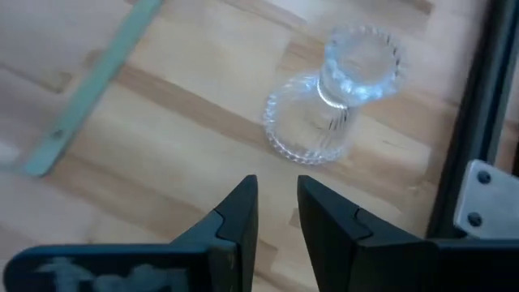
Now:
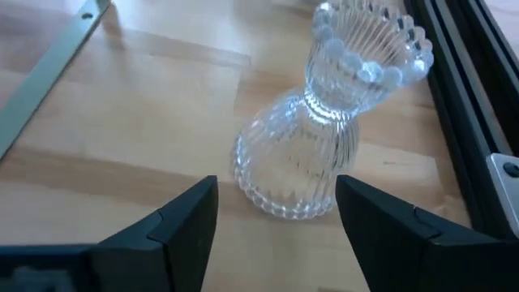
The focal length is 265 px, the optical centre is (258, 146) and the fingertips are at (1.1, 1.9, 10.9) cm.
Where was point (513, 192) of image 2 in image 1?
[473, 194]
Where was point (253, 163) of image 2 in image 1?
[277, 114]
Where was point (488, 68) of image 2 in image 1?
out of view
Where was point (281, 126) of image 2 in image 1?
[303, 95]
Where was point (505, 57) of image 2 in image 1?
out of view
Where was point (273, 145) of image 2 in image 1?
[294, 106]
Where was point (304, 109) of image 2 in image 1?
[317, 91]
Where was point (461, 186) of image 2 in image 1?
[442, 176]
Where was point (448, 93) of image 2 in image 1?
[476, 96]
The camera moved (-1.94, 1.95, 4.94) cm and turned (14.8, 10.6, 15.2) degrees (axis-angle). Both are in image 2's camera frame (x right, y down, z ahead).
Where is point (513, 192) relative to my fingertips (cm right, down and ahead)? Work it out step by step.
In image 1: (473, 194)
Lens distortion: small
With the camera's turn undone = (473, 194) rotated by (-14.8, -10.6, -15.2) degrees = (423, 208)
Shift in x = 423 - 513 = -90 px
Pixels from centre = 423 - 258 = 165 px
Depth = (focal length * move right - pixels from centre * move ahead) / shift = (265 * (-1.94) - 165 * 4.94) / (-90) = (-514.1 - 815.1) / (-90) = -1329.2 / (-90) = 14.8 cm
Right of the camera ~ 14.5 cm
Down from the camera ~ 2.6 cm
Offset = (right, down, depth) - fingertips = (14.5, 2.6, 14.8) - (1.1, 1.9, 10.9) = (13.4, 0.7, 3.9) cm
Between the fingers? no
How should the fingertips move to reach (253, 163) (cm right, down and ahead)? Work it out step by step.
In image 1: (277, 114)
Lens distortion: small
With the camera's turn undone = (277, 114) rotated by (-14.8, -10.6, -15.2) degrees = (228, 185)
Shift in x = 228 - 253 = -25 px
Pixels from centre = 228 - 258 = -30 px
Depth = (focal length * move right - pixels from centre * move ahead) / shift = (265 * (-1.94) - (-30) * 4.94) / (-25) = (-514.1 - (-148.2)) / (-25) = -365.9 / (-25) = 14.6 cm
Right of the camera = (x - centre x) * depth / focal length = (253 - 258) * 14.6 / 265 = -0.3 cm
Down from the camera = (y - centre y) * depth / focal length = (163 - 146) * 14.6 / 265 = 0.9 cm
Offset = (right, down, depth) - fingertips = (-0.3, 0.9, 14.6) - (1.1, 1.9, 10.9) = (-1.4, -1.0, 3.7) cm
Between the fingers? no
